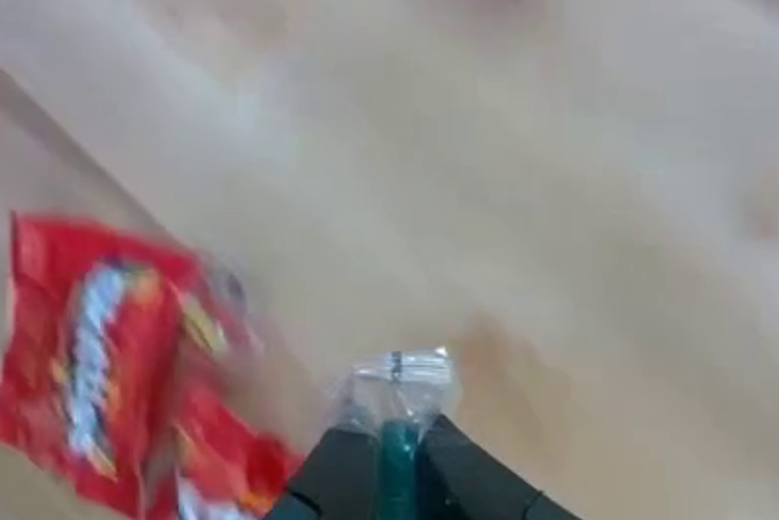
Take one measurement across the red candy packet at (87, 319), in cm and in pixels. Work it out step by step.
Real size ≈ 7.9 cm
Endpoints: (49, 469), (111, 230)
Apparent size = sqrt((111 - 49)^2 + (469 - 230)^2) = 247 px
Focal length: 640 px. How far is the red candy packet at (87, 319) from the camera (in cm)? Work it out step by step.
Distance from the camera = focal length * real size / apparent size = 640 * 7.9 / 247 = 20.5 cm
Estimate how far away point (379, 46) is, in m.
0.165
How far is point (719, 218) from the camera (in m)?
0.138
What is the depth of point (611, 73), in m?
0.144
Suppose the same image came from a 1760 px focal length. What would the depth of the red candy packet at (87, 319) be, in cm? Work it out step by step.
Distance from the camera = focal length * real size / apparent size = 1760 * 7.9 / 247 = 56.3 cm
